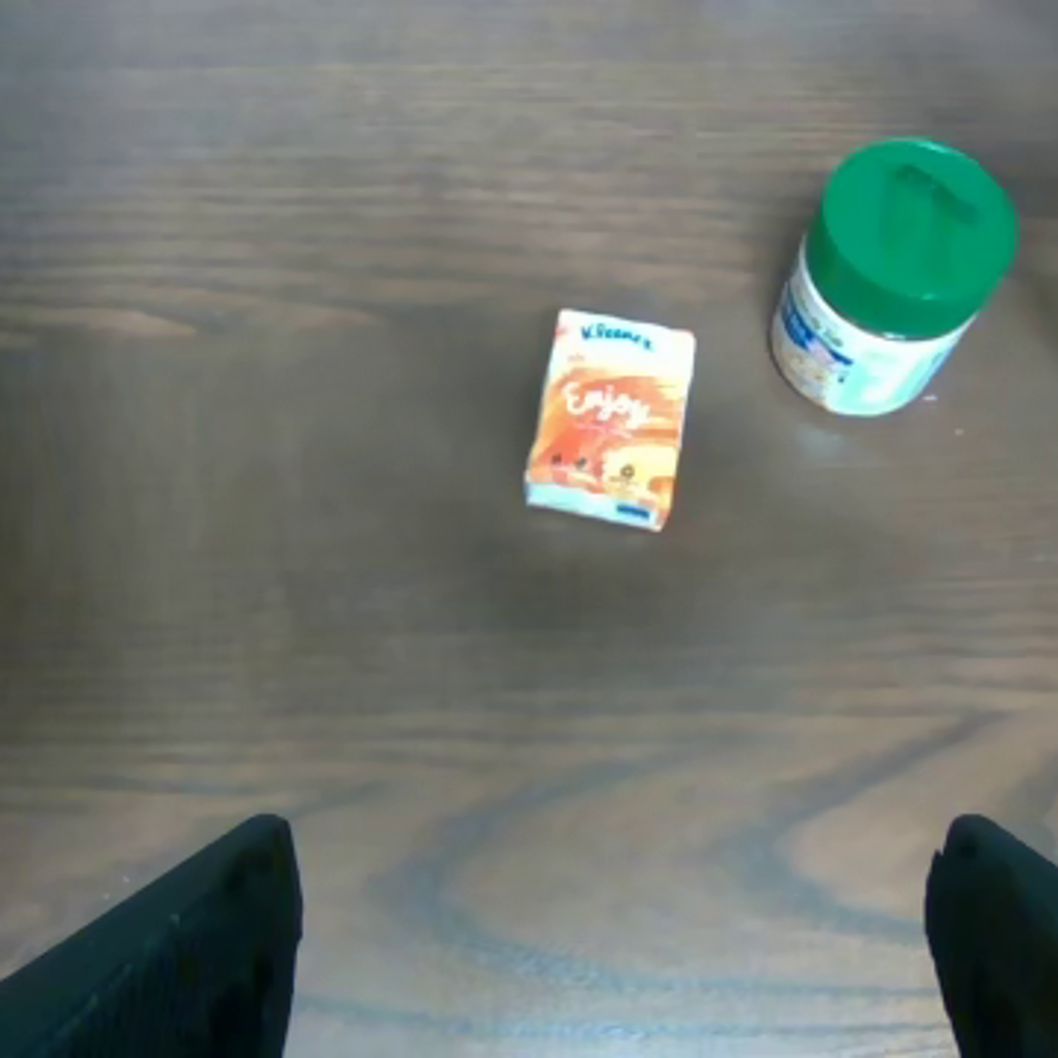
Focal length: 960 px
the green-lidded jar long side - 98 mm
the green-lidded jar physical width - 64 mm
